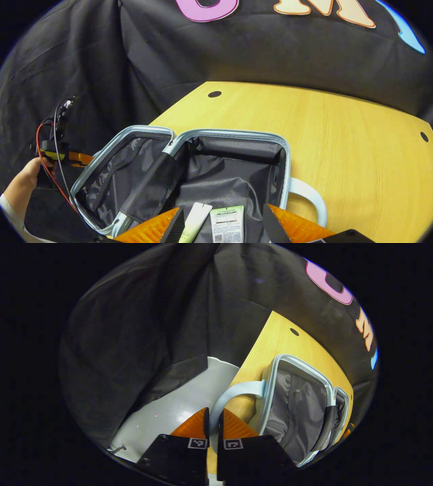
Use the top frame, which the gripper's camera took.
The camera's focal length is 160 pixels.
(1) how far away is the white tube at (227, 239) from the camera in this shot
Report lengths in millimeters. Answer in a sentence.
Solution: Measured from the camera, the white tube at (227, 239) is 170 mm away.
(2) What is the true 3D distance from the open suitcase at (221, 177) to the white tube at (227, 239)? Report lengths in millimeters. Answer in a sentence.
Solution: The direct distance between the open suitcase at (221, 177) and the white tube at (227, 239) works out to 137 mm.
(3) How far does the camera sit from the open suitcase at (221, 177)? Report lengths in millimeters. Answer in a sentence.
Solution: The distance between the lens and the open suitcase at (221, 177) is 288 mm.
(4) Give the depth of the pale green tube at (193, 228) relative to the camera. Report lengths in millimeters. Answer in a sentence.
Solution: The distance between the lens and the pale green tube at (193, 228) is 205 mm.
